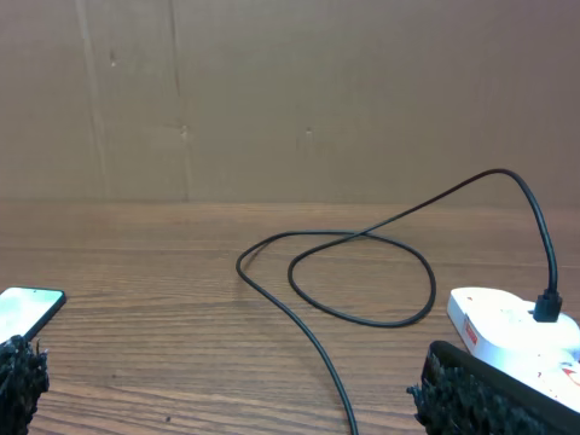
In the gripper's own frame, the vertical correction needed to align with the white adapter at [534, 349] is 12.4 centimeters down.
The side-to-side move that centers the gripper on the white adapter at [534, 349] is 20.6 centimeters right.
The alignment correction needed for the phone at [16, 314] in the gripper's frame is 22.3 centimeters left and 18.4 centimeters down.
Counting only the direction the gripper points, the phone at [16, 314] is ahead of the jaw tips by 24.4 centimeters.
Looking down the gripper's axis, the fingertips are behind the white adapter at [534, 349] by 13.5 centimeters.
